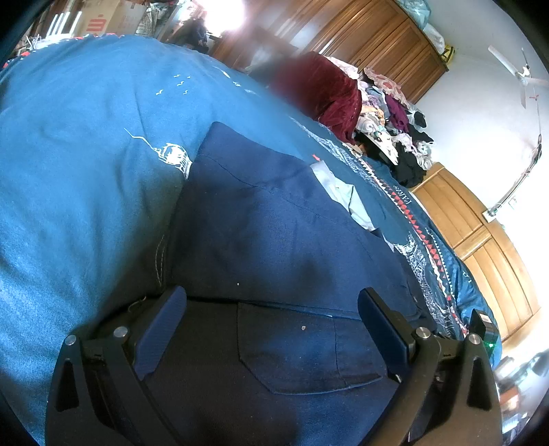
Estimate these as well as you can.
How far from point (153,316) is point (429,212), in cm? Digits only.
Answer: 164.0
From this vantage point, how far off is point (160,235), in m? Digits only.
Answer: 0.117
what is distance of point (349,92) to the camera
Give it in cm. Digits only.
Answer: 115.6
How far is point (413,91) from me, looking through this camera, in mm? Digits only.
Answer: 1538
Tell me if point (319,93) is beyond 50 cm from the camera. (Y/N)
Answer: Y.
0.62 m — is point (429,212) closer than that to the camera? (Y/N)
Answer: N.
